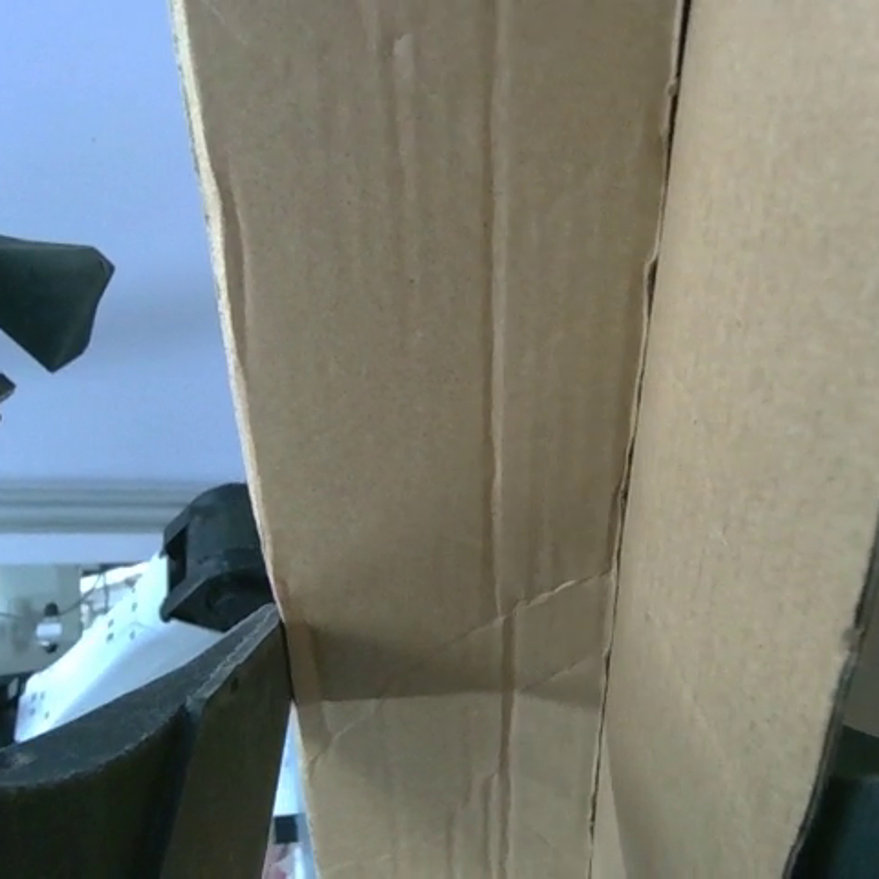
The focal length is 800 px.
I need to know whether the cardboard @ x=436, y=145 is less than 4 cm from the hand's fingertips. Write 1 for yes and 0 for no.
0

